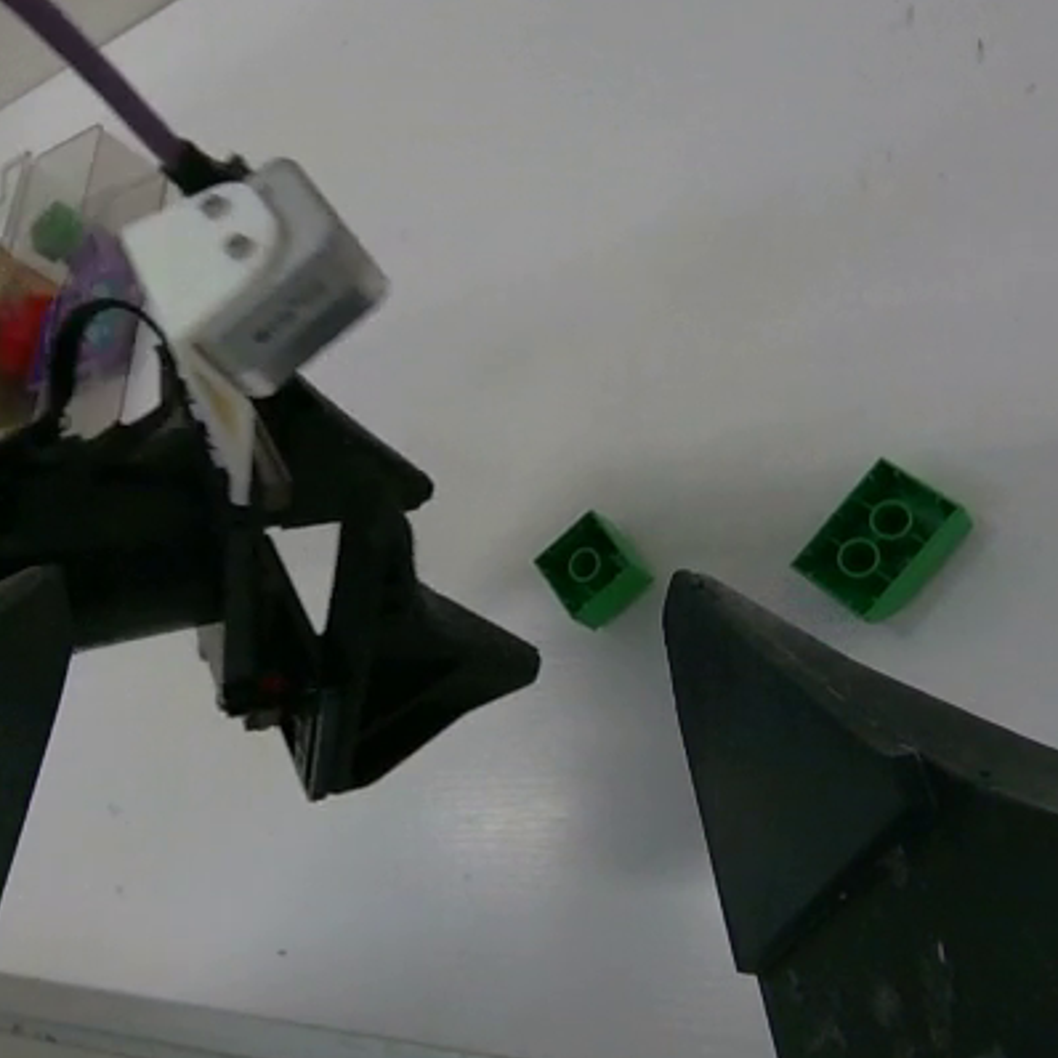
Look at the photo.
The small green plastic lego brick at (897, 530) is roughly 48 millimetres across.
